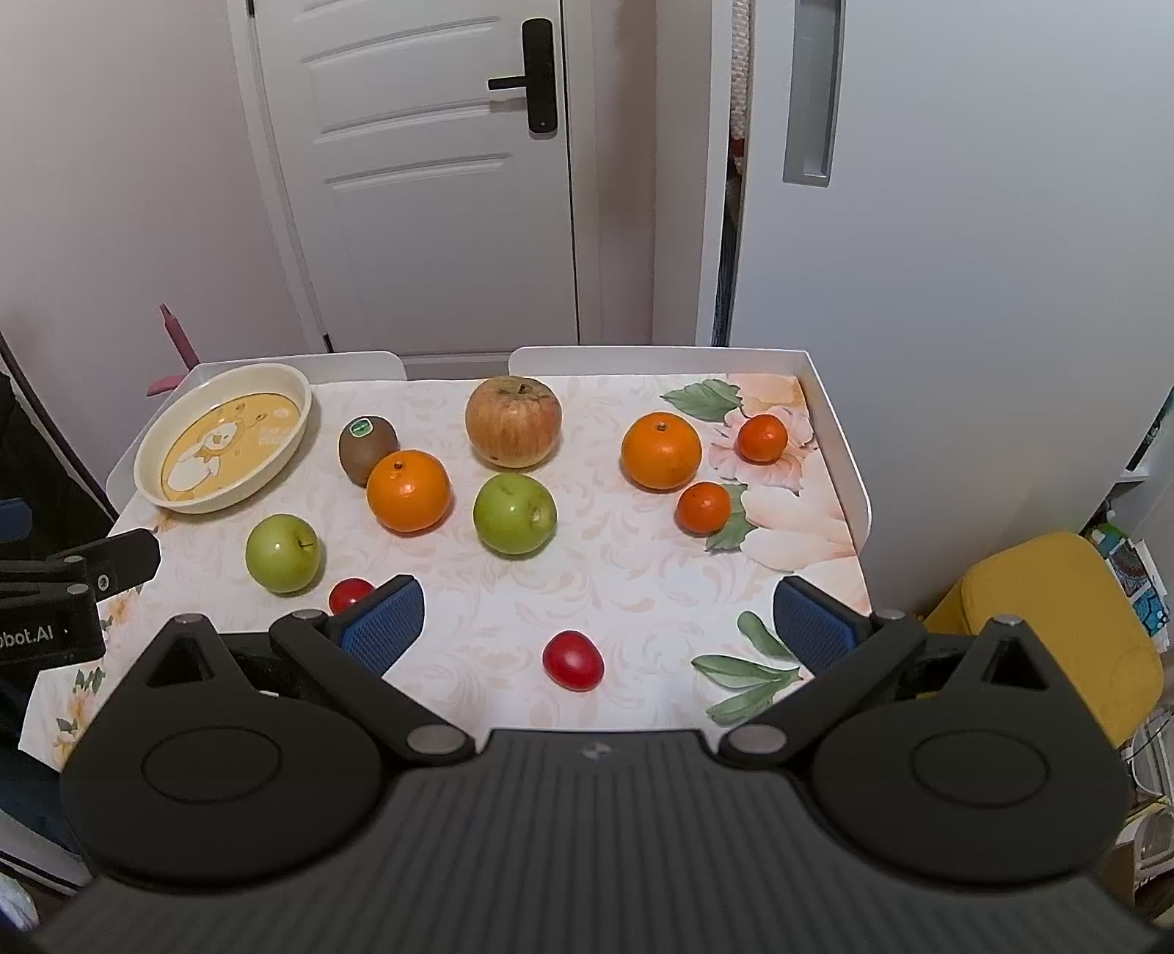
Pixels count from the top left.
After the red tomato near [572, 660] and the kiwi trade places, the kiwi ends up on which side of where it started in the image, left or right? Right
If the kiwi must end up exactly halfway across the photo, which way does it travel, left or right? Right
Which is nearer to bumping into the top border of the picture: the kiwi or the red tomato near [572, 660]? The kiwi
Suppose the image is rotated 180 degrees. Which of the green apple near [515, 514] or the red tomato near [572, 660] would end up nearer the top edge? The red tomato
